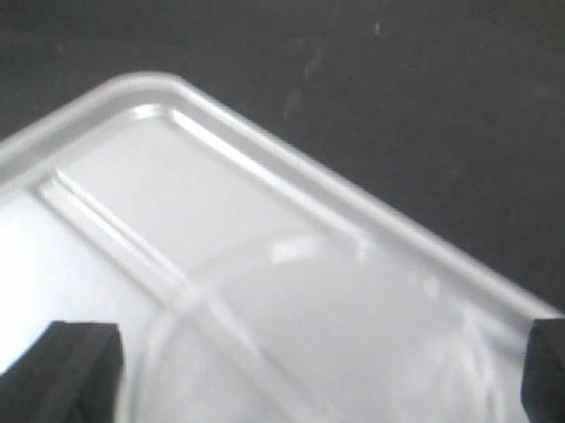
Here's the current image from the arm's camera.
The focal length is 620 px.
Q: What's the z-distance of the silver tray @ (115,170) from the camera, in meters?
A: 0.185 meters.
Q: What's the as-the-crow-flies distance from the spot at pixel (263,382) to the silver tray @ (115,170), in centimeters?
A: 8.1 centimeters.
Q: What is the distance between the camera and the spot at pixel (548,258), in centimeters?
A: 15.8 centimeters.
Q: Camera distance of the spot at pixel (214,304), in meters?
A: 0.152 meters.
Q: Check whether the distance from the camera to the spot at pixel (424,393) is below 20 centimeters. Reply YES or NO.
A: YES.
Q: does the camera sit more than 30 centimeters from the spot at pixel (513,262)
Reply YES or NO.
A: NO.
